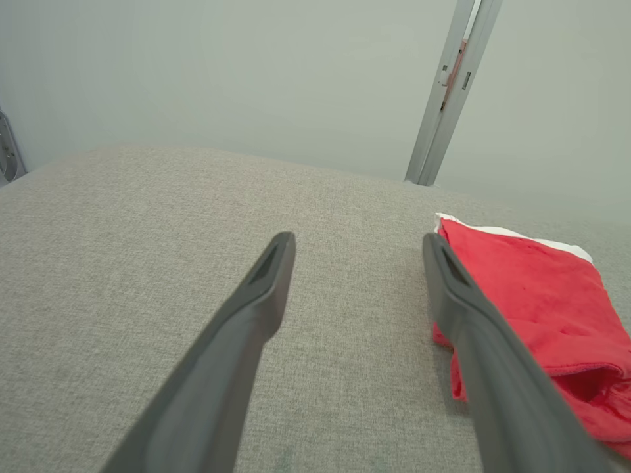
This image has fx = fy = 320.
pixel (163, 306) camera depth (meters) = 0.229
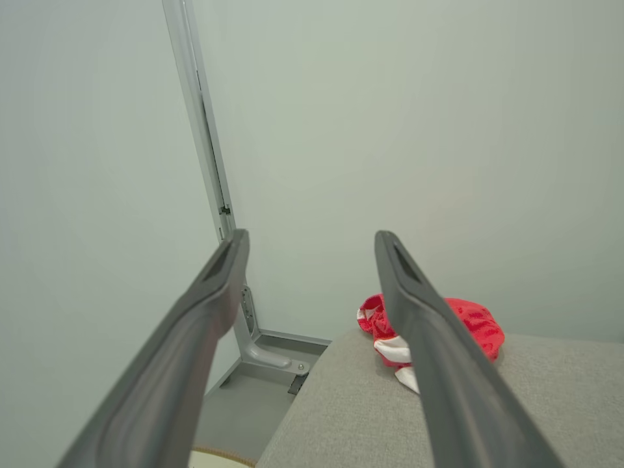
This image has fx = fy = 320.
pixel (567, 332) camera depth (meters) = 0.677
